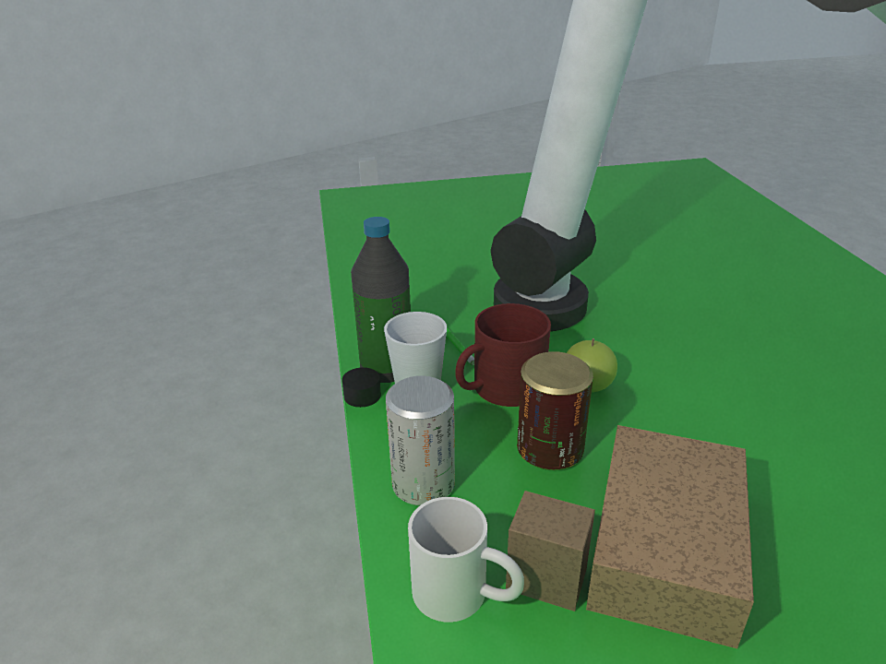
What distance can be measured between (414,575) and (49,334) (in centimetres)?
210.6

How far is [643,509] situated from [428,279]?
589mm

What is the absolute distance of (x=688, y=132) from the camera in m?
3.962

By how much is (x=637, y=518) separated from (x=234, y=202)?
2909mm

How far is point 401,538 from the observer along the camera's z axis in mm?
684

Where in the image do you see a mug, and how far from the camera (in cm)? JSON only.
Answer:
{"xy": [503, 356], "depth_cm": 81.4}

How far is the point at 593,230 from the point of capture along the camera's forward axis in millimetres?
991

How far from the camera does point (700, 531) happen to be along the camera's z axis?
606 mm

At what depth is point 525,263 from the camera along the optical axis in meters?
0.951

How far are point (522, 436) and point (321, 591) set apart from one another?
86.6 centimetres

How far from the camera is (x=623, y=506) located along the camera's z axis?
2.071 ft

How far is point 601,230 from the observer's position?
1.273 meters

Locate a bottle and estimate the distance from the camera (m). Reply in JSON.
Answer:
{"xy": [378, 294], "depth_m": 0.826}

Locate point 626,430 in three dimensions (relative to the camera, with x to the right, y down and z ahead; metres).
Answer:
(0.187, 0.100, 0.718)

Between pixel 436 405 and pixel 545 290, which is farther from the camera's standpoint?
pixel 545 290

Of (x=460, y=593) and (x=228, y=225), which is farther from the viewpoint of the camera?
(x=228, y=225)

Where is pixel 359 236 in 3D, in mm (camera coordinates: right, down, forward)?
(-150, -172, 1266)

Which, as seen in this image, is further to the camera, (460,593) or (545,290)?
(545,290)

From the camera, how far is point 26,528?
159.0cm
